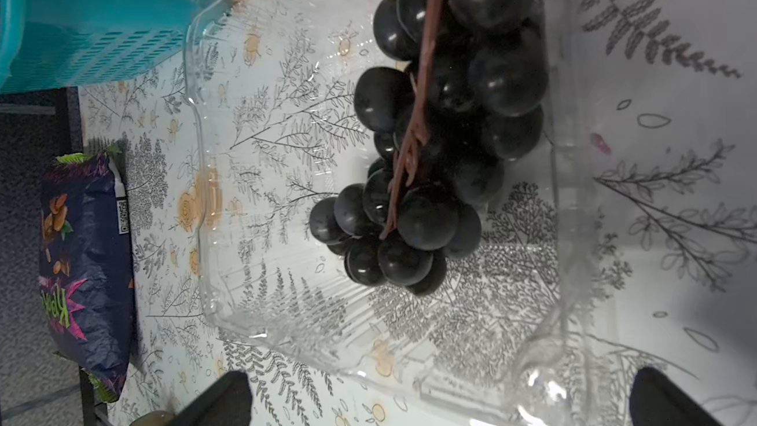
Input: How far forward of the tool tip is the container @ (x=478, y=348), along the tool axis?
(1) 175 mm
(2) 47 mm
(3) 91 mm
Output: 2
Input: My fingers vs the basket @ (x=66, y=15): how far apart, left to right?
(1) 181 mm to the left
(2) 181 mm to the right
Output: 1
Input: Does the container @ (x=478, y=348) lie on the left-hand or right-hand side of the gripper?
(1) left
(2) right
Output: 2
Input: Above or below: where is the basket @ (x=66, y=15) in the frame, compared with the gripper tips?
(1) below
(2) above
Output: 2
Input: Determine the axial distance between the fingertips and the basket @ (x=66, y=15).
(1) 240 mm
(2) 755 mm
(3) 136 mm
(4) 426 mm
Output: 3
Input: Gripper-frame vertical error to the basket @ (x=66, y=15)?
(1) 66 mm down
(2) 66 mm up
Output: 2
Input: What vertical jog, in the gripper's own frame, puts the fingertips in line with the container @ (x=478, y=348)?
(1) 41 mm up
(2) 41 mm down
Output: 2
